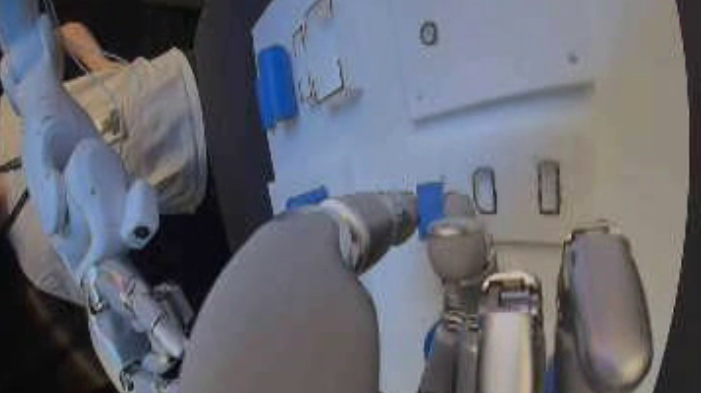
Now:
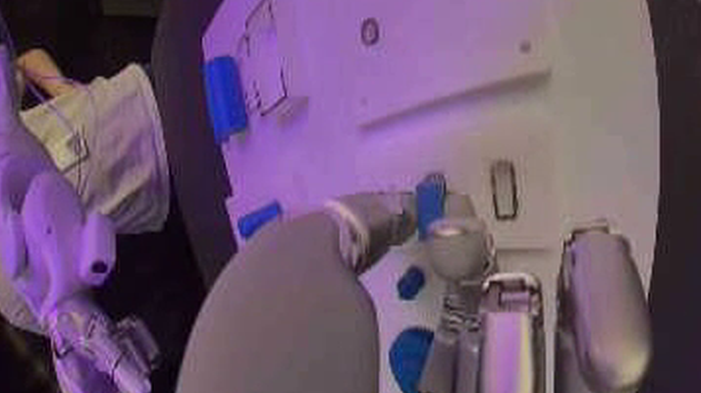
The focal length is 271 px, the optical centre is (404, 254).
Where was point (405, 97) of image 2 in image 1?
[460, 96]
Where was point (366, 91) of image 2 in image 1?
[422, 87]
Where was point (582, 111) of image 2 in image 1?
[621, 119]
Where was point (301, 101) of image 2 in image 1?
[356, 93]
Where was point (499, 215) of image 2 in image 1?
[543, 210]
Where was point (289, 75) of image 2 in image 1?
[347, 67]
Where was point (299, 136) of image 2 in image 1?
[351, 126]
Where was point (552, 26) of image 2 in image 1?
[596, 41]
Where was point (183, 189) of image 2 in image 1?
[221, 174]
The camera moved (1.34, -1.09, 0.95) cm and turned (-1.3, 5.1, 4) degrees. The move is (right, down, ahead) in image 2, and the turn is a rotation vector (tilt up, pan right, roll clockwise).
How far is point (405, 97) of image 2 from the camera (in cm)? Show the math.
In image 1: (460, 96)
Lens distortion: too large to triangulate
Estimated depth ≈ 13.2 cm
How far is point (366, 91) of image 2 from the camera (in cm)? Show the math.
In image 1: (422, 87)
Lens distortion: too large to triangulate
Estimated depth ≈ 14.3 cm
